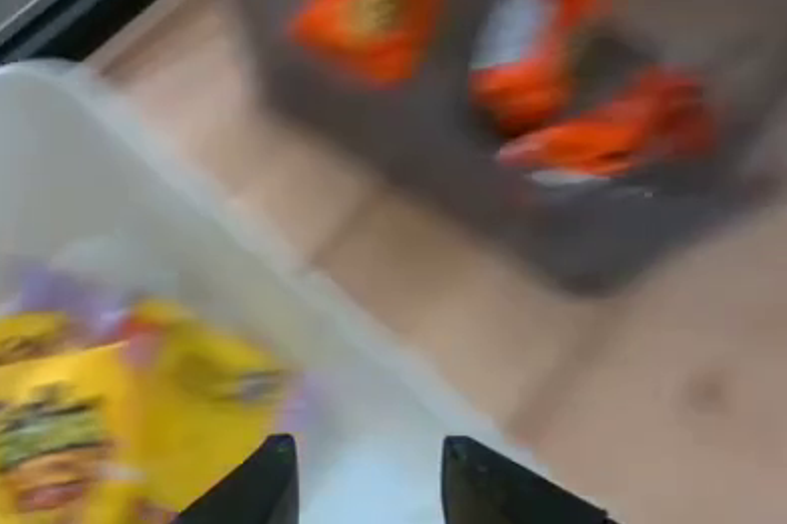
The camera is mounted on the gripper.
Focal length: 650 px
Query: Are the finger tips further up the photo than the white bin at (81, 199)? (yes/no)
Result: no
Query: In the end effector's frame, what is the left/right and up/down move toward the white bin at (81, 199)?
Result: left 8.9 cm / up 2.8 cm
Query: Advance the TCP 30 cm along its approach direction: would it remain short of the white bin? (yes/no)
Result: no
